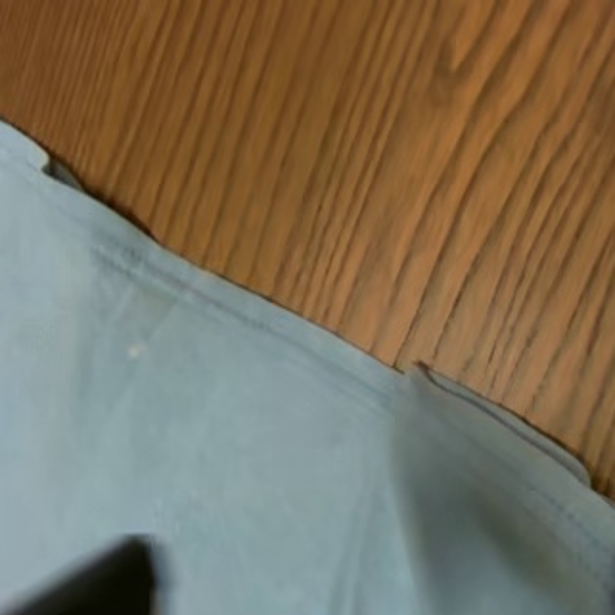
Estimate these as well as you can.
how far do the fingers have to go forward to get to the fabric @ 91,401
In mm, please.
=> 131 millimetres
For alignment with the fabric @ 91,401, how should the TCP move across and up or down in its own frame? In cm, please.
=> 11.4 centimetres left / 4.7 centimetres down
